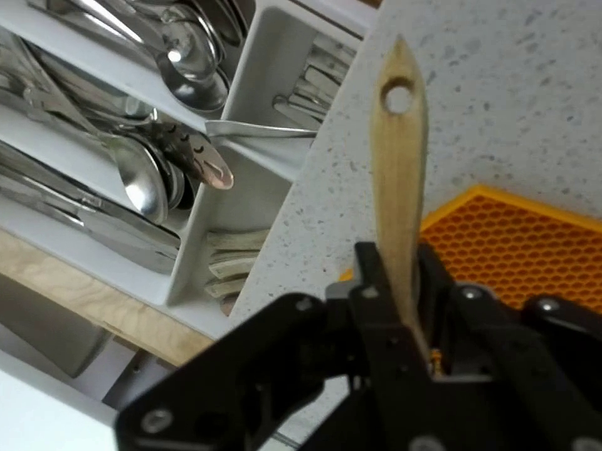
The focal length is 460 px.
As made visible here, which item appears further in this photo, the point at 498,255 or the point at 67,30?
the point at 67,30

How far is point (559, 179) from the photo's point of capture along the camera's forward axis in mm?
202

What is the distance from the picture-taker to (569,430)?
72 mm

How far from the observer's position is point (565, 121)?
0.189 m

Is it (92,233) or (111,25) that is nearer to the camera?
(111,25)

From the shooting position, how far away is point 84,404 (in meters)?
0.892

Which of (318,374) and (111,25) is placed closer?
(318,374)

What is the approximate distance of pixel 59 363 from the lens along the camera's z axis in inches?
45.65

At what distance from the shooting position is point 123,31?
1.255 feet

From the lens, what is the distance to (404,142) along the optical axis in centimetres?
14.5

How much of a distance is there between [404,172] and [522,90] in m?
0.079

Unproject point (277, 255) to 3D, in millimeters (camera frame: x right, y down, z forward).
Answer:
(-14, 18, 275)

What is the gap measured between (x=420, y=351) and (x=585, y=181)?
0.150 m

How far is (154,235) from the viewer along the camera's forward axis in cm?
50.4

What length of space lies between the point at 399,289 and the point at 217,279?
1.274ft

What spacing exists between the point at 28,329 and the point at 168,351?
816mm

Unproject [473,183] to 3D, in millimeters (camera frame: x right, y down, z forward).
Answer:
(81, -20, 215)
